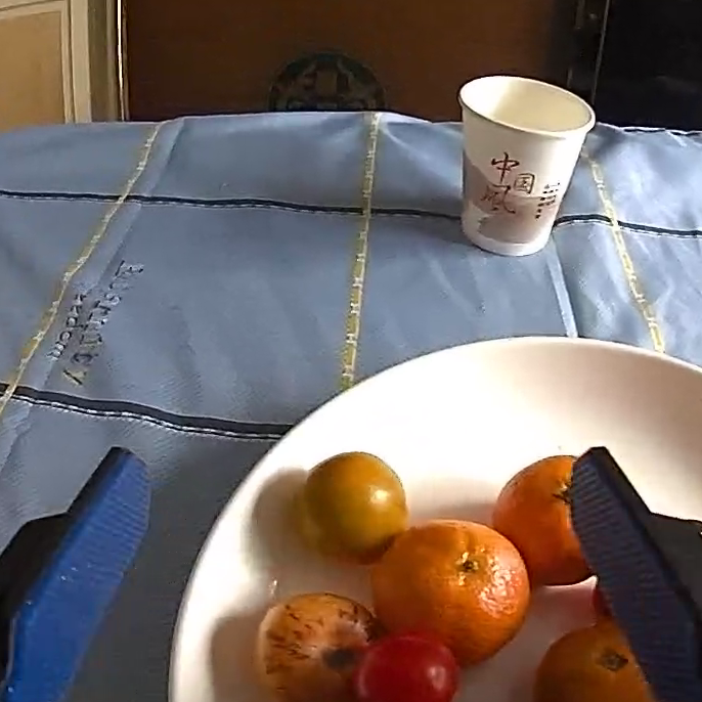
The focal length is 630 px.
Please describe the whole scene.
A table is covered with a blue cloth that has dark and yellow lines across it. A white plate holding orange, red and yellowish fruit sits near the camera, and a white paper cup with Chinese characters stands farther back. The two blue jaws of a gripper show at the sides.
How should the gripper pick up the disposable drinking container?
Squeeze it only lightly and keep it upright, because its thin sides can easily crush.
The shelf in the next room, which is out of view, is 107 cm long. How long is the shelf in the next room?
107 cm
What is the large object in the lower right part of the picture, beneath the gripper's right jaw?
A white plate
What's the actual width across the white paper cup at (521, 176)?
6.1 cm.
